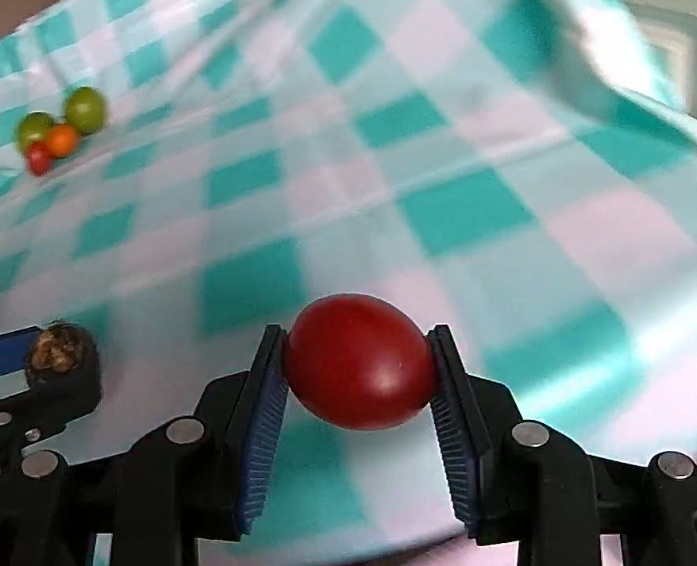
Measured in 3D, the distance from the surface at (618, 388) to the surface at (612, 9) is 24.4 centimetres.
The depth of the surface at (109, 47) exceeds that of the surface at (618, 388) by 36.8 centimetres.
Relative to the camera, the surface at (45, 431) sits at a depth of 15.2 centimetres.
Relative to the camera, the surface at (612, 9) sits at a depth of 25.1 centimetres.
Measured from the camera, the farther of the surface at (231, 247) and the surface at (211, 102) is the surface at (211, 102).
